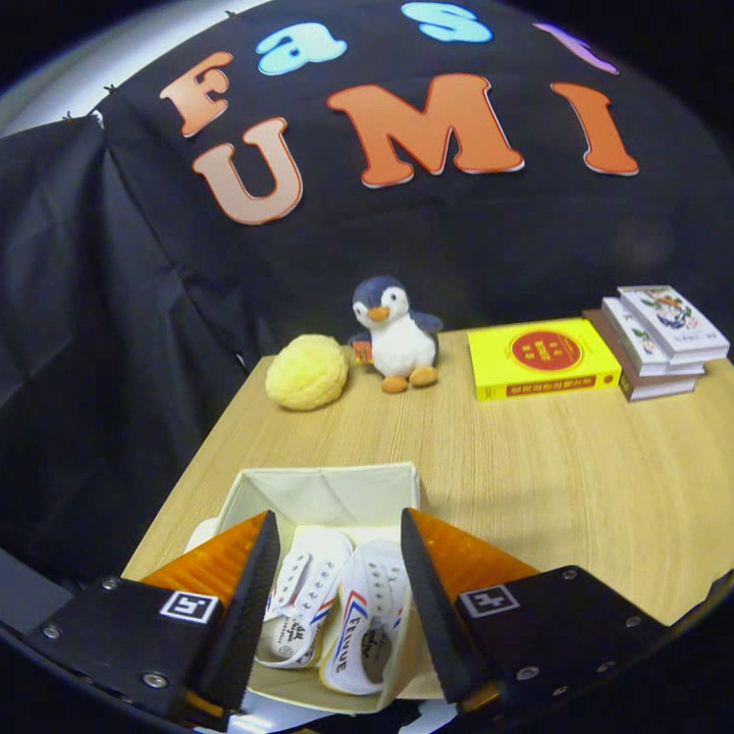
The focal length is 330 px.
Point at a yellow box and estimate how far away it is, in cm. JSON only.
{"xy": [539, 358], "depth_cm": 50.9}
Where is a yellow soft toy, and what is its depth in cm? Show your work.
Position in the image: (308, 368)
Edges: (267, 372), (348, 372)
Size in the image = 348 - 267 = 81 px
Real size ≈ 15.3 cm
Depth = focal length × real size / size in the image = 330 × 15.3 / 81 = 62.3 cm
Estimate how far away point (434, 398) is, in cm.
57.3
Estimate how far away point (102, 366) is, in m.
0.829
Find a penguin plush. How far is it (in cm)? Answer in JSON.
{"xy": [403, 329], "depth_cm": 58.5}
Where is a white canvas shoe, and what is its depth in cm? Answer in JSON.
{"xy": [299, 605], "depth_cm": 27.3}
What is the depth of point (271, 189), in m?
0.708
